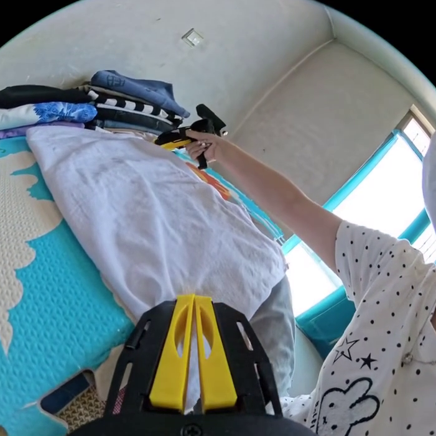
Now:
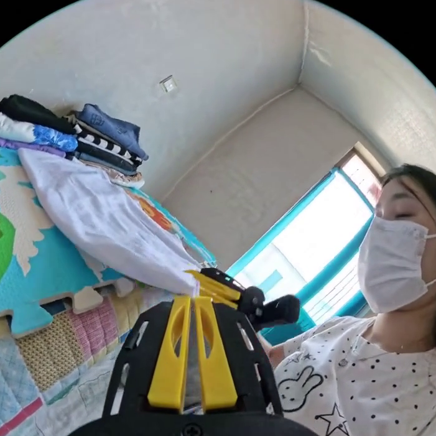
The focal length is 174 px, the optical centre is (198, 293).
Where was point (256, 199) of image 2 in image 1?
[317, 158]
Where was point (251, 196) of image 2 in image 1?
[311, 155]
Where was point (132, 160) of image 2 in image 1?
[170, 120]
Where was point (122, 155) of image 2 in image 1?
[156, 115]
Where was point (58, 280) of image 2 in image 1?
[64, 346]
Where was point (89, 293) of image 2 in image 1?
hidden
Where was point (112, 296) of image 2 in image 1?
hidden
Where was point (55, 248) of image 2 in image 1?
[54, 274]
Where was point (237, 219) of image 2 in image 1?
[297, 181]
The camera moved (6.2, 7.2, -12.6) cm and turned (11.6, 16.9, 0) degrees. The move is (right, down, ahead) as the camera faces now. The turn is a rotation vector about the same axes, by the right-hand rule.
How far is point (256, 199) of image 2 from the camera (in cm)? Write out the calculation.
Same point in image 1: (317, 158)
Lens distortion: too large to triangulate
Depth ~ 169.6 cm
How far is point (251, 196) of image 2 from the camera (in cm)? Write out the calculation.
Same point in image 1: (311, 155)
Lens distortion: too large to triangulate
Depth ~ 170.2 cm
